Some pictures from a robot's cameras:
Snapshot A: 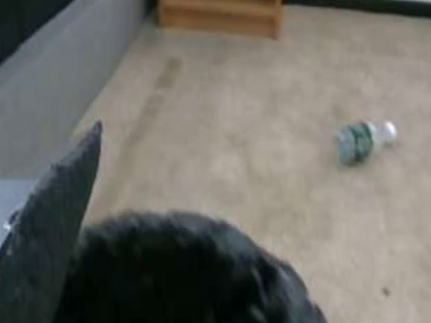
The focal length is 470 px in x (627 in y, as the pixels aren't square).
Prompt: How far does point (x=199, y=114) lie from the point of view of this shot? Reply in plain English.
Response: Around 1165 mm.

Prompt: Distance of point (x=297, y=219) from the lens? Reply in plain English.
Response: 892 mm from the camera.

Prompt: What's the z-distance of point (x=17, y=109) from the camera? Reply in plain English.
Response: Roughly 847 mm from the viewpoint.

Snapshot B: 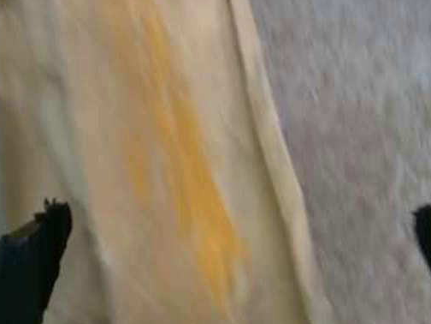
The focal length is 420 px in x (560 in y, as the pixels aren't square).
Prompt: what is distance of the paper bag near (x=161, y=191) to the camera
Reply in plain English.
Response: Depth: 104 mm.

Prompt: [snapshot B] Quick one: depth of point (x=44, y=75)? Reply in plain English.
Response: Roughly 120 mm.

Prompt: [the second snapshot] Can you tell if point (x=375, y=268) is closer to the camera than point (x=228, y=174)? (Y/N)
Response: N

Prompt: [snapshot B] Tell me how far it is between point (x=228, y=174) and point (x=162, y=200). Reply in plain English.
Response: roughly 19 mm

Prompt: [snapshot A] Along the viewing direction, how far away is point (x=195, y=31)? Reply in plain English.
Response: Close to 1558 mm.

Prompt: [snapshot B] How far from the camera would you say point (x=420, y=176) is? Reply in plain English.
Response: Somewhere near 182 mm.

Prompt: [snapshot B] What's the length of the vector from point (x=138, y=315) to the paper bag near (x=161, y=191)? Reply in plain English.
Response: Estimated: 24 mm.

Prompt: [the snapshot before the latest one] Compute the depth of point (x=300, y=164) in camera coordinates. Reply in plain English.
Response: 1023 mm, roughly.

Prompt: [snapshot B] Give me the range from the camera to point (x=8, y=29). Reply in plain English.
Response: Close to 136 mm.

